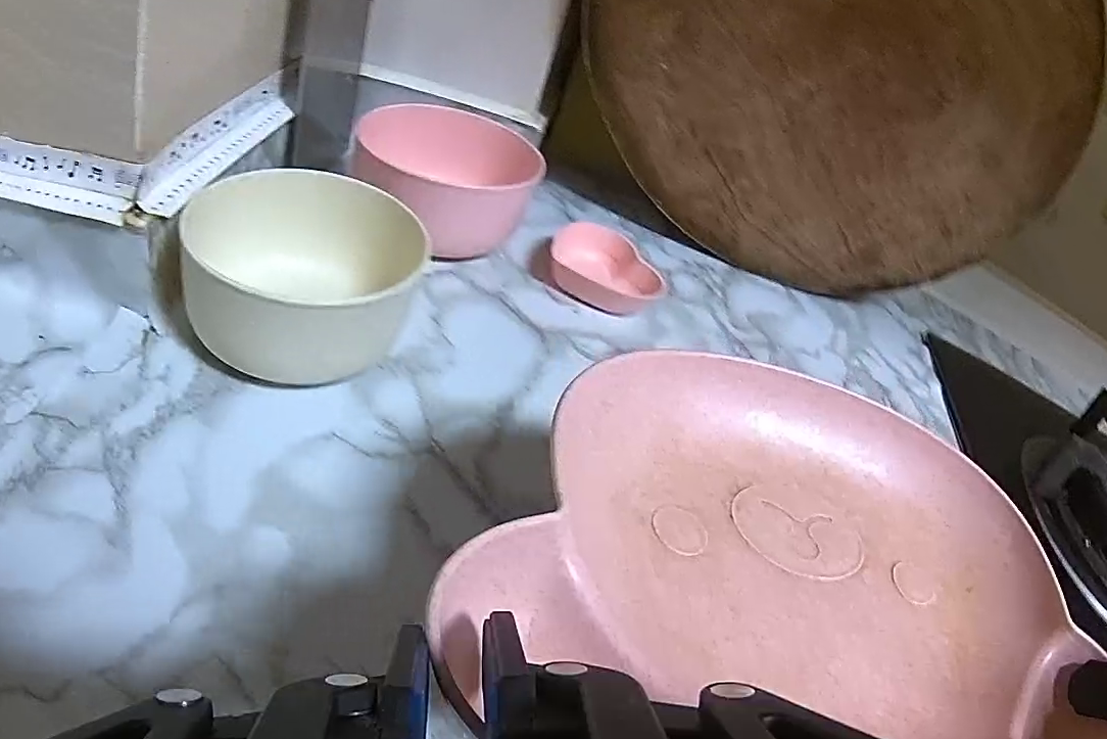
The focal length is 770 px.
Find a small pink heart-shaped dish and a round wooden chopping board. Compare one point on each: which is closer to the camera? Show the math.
Small pink heart-shaped dish: pixel (605, 272), depth ≈ 45.5 cm
Round wooden chopping board: pixel (843, 30), depth ≈ 37.5 cm
Comparison: 37.5 < 45.5
Closer to the camera: round wooden chopping board
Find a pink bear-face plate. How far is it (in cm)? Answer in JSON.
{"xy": [781, 551], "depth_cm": 22.2}
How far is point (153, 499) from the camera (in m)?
0.28
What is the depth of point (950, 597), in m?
0.21
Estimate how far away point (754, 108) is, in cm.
42.9
